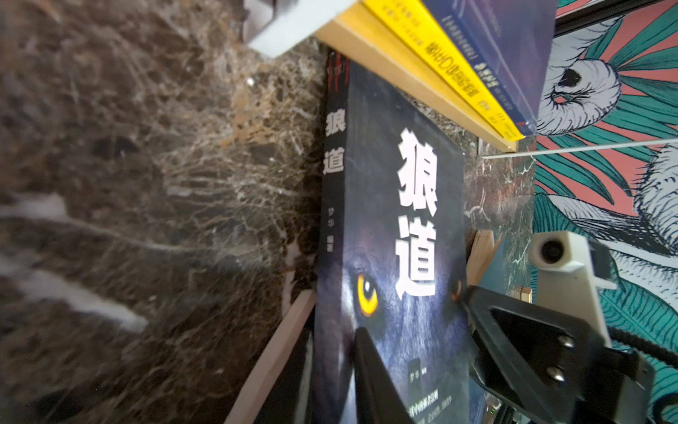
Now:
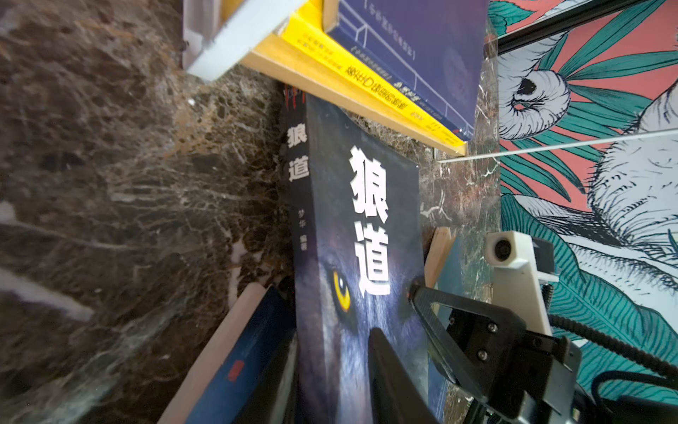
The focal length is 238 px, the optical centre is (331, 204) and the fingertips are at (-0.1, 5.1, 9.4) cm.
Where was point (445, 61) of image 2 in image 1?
[522, 42]
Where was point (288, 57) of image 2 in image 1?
[367, 29]
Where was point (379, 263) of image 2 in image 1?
[425, 261]
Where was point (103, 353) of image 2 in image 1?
[158, 368]
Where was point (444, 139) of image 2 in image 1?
[503, 133]
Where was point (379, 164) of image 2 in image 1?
[431, 149]
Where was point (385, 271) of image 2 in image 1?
[431, 270]
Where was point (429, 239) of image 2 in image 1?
[470, 241]
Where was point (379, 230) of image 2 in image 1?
[427, 225]
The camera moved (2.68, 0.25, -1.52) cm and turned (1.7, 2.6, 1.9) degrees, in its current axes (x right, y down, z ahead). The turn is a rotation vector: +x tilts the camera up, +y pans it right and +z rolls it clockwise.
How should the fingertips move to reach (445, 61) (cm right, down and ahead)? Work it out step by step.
Match in image 1: (522, 42)
Lens distortion: small
Without the rotation = (522, 42) rotated by (-1.7, -2.6, -1.9) degrees = (496, 52)
Shift in x = 496 - 445 = 51 px
Pixels from centre = 496 - 331 = 165 px
Depth = (focal length × move right - pixels from centre × move ahead) / shift = (238 × 2.68 - 165 × (-1.52)) / 51 = (637.84 - (-250.8)) / 51 = 888.64 / 51 = 17.4 cm
Right of the camera ≈ 8.4 cm
Down from the camera ≈ -9.8 cm
Offset = (right, down, depth) - fingertips = (8.4, -9.8, 17.4) - (-0.1, 5.1, 9.4) = (8.5, -14.9, 8.0) cm
If I closed now, would that point be between the fingertips? no
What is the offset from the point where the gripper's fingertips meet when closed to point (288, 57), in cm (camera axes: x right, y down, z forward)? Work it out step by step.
Match in image 1: (367, 29)
Lens distortion: small
Without the rotation = (367, 29) rotated by (-1.7, -2.6, -1.9) degrees = (350, 40)
Shift in x = 350 - 288 = 62 px
Pixels from centre = 350 - 331 = 19 px
Depth = (focal length × move right - pixels from centre × move ahead) / shift = (238 × 2.68 - 19 × (-1.52)) / 62 = (637.84 - (-28.88)) / 62 = 666.72 / 62 = 10.8 cm
Right of the camera ≈ -2.0 cm
Down from the camera ≈ -6.2 cm
Offset = (right, down, depth) - fingertips = (-2.0, -6.2, 10.8) - (-0.1, 5.1, 9.4) = (-1.9, -11.3, 1.4) cm
If I closed now, would that point be between the fingertips? no
